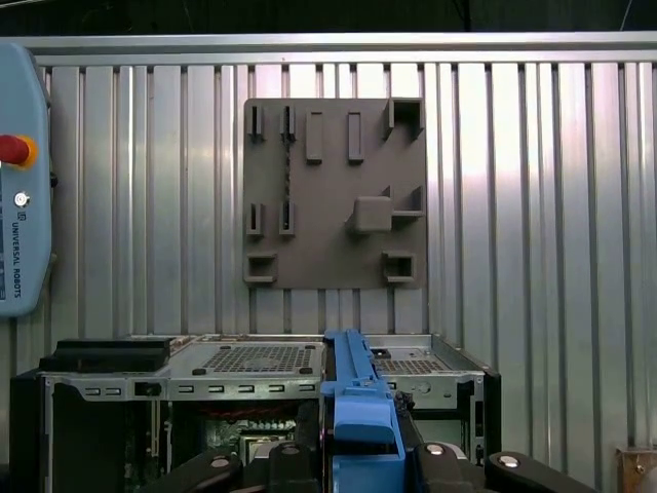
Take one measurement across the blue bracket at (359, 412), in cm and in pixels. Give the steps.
Physical size ≈ 2.0 cm
Edges: (333, 415), (395, 408)
Apparent size = √((395 − 333)² + (415 − 408)²) = 62 px
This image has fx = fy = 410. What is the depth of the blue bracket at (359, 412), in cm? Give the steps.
Distance from the camera = focal length × physical size ÷ apparent size = 410 × 2.0 ÷ 62 = 13.2 cm
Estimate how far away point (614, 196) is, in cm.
46.9
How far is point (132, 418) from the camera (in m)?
0.444
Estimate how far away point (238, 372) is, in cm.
30.8
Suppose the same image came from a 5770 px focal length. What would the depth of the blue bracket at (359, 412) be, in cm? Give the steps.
Distance from the camera = focal length × physical size ÷ apparent size = 5770 × 2.0 ÷ 62 = 186.1 cm
